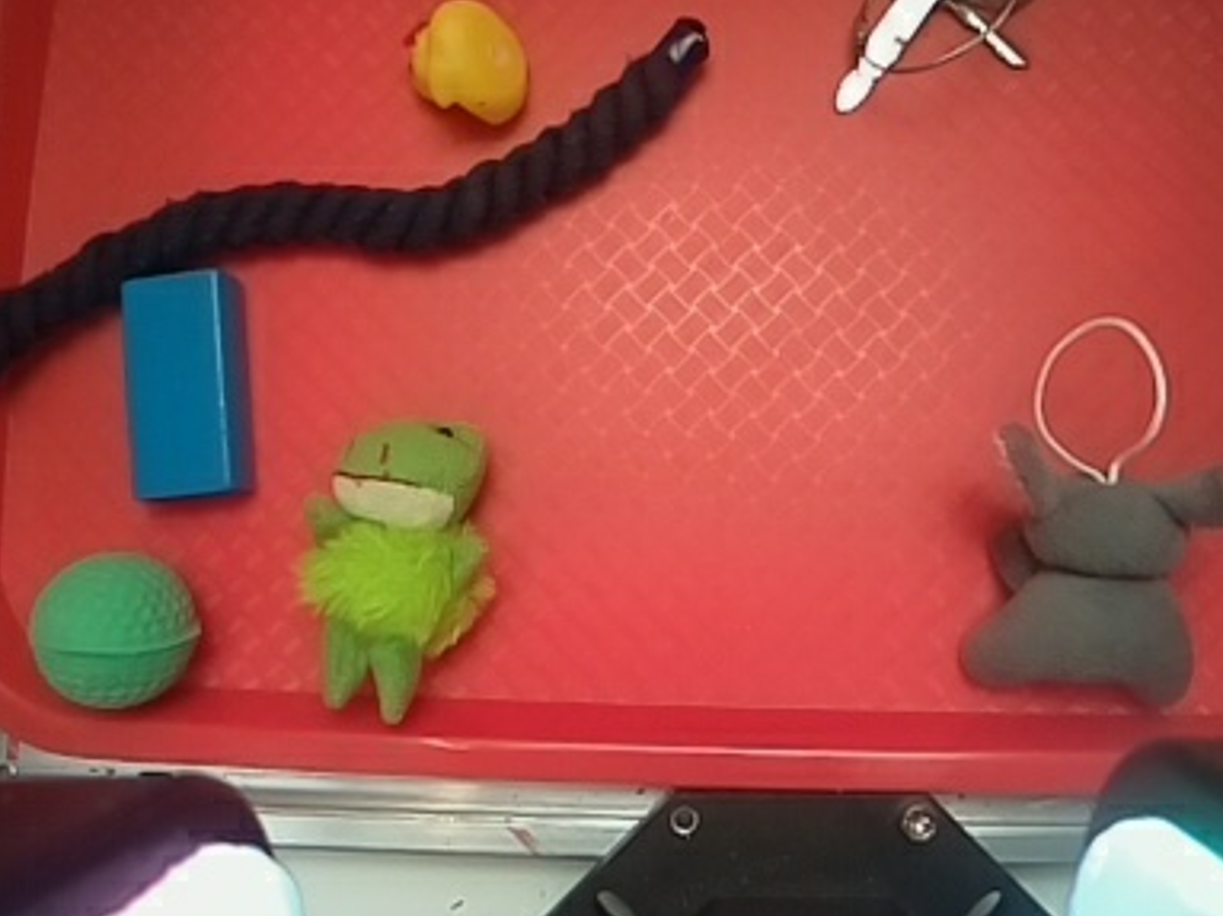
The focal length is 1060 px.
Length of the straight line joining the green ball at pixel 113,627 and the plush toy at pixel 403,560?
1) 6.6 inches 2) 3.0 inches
2
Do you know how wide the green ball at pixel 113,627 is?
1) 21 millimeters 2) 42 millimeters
2
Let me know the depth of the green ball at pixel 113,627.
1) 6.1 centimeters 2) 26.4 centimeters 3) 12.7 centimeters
2
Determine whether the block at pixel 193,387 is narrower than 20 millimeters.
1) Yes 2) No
2
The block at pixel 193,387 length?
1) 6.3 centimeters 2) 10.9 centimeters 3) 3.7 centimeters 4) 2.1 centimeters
1
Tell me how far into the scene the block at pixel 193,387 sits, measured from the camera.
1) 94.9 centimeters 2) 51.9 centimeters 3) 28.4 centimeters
3
